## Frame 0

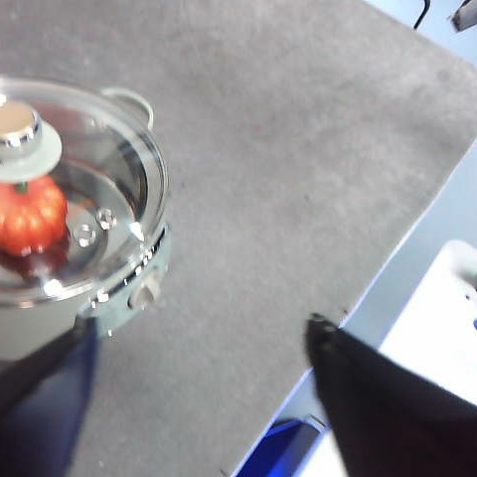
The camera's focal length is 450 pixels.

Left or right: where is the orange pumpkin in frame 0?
Left
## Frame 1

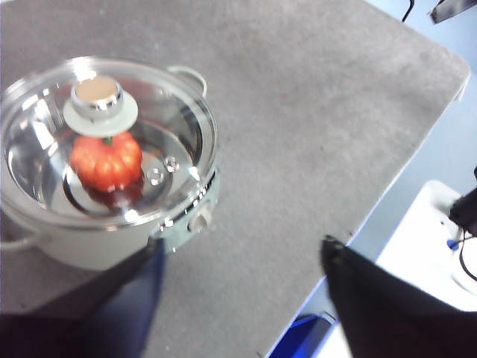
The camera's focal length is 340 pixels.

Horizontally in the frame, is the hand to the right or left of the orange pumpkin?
Right
